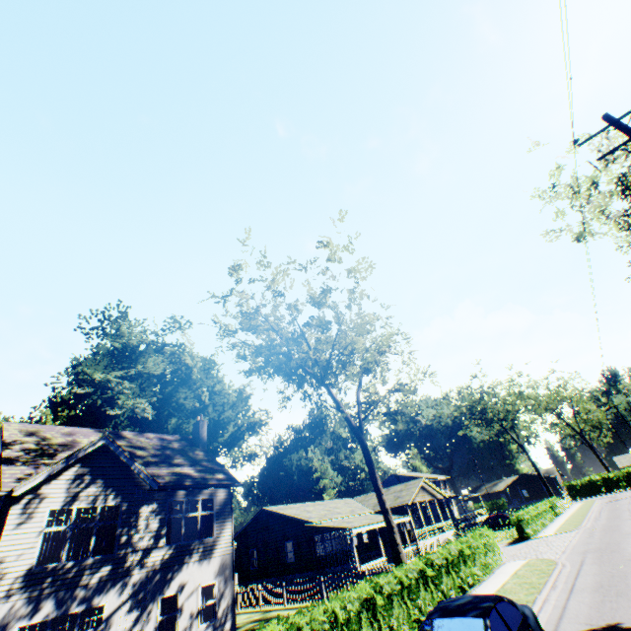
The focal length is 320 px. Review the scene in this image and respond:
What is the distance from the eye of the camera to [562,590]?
12172 mm

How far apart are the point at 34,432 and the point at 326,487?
51.9 meters

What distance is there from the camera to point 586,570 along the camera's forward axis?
13992mm

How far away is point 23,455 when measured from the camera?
575 inches

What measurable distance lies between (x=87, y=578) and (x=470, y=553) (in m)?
17.6

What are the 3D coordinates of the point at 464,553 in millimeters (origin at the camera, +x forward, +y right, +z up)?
(16000, 7575, -12075)

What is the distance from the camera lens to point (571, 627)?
8.92 metres

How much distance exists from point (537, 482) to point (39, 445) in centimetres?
9464

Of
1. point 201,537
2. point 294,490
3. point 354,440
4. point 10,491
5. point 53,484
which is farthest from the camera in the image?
point 354,440

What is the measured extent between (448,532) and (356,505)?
11018 mm

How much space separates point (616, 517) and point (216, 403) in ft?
169

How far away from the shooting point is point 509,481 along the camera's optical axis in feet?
262

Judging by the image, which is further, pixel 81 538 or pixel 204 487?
pixel 204 487

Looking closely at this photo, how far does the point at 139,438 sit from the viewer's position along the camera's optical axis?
68.3ft

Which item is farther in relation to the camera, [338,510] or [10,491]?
[338,510]

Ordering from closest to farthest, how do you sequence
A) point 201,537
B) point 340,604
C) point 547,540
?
point 340,604 < point 201,537 < point 547,540

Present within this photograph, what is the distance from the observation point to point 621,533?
65.1 feet

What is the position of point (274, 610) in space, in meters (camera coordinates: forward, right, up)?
(20.59, -2.67, -19.27)

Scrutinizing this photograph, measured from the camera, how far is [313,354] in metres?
21.6

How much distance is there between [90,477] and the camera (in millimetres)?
14328

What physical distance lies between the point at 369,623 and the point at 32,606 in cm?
1194

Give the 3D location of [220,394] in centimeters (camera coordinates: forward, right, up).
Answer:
(5409, -1631, -1361)

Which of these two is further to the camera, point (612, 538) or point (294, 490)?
point (294, 490)
